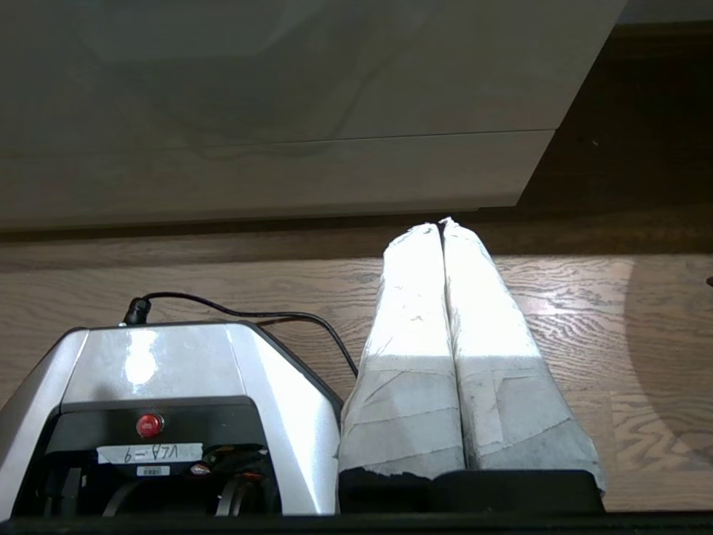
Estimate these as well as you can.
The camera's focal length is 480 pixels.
From where the picture was taken, the point at column 430, row 70 is about 46.6 cm away.
From where the picture was taken, the point at column 359, row 140 is about 59.4 cm away.
From where the picture was taken, the point at column 654, row 203 is about 83.2 cm away.
